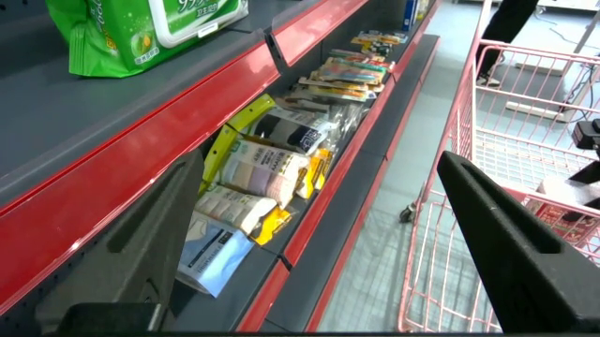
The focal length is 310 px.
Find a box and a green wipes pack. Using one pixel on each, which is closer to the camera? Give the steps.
Box: pixel (217, 246), depth: about 57.4 cm
Green wipes pack: pixel (126, 34), depth: about 23.7 cm
Comparison: 23.7 < 57.4
Closer to the camera: green wipes pack
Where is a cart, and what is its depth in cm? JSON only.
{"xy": [511, 121], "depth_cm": 175.5}
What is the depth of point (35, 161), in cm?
17.7
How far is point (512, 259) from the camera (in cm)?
8.8
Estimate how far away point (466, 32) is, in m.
2.68
